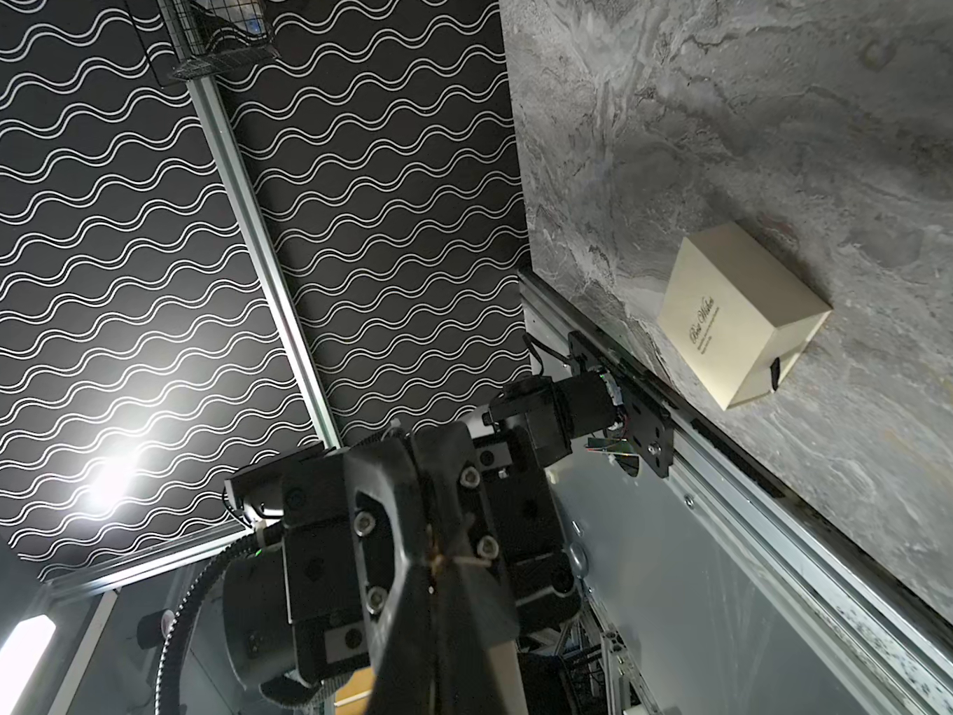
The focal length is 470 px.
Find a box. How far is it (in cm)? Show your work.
Position in the image: (741, 316)
Edges: (687, 363), (777, 261)
Span in pixels = sqrt((777 - 687)^2 + (363 - 261)^2) = 136 px
Actual span ≈ 8.1 cm
Distance = focal length * actual span / span in pixels = 470 * 8.1 / 136 = 28.0 cm
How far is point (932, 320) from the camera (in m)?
0.207
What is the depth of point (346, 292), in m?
0.744
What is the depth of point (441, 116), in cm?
68.2
